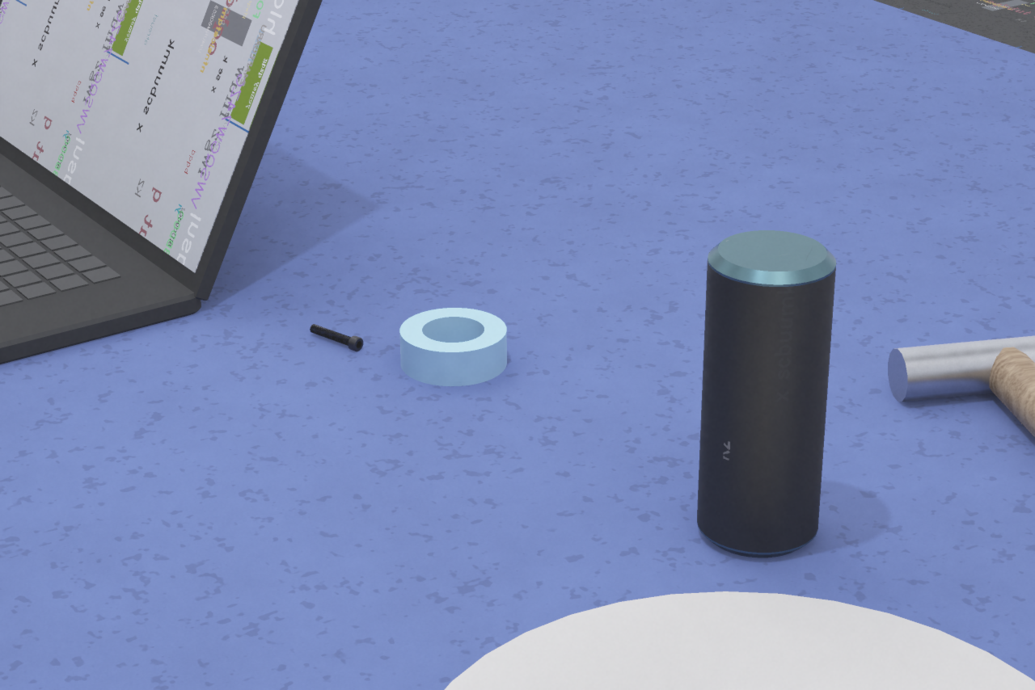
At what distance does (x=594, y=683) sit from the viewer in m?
0.802

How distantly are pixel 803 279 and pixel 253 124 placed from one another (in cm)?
38.7

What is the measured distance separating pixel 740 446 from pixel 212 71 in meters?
0.433

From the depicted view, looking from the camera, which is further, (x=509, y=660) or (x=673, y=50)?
(x=673, y=50)

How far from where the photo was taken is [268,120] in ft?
3.673

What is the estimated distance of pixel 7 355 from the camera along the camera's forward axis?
1079 mm

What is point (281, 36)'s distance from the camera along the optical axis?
1.119 m

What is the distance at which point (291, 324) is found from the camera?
112.5 centimetres

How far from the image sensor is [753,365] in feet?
2.830

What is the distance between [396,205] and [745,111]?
292mm

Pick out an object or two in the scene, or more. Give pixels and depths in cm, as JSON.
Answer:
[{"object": "can", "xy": [764, 391], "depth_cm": 86.6}]

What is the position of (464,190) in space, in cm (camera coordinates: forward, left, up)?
(130.8, 3.3, 9.7)

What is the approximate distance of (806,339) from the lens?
2.820 feet

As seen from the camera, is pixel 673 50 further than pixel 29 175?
Yes

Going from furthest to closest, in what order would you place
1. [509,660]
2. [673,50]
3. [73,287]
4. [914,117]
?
[673,50] → [914,117] → [73,287] → [509,660]

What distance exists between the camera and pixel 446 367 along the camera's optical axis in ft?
3.452

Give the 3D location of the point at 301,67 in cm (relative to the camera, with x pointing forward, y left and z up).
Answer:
(153.8, 15.9, 20.4)

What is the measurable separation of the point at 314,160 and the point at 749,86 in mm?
334
